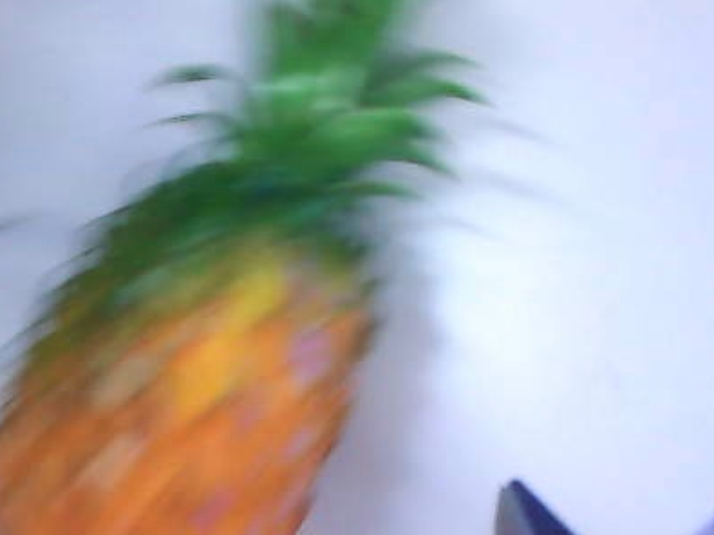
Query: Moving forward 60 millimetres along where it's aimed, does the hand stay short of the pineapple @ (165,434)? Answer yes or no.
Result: yes
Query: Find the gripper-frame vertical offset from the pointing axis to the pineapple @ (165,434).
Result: 90 millimetres down
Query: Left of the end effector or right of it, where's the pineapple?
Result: left
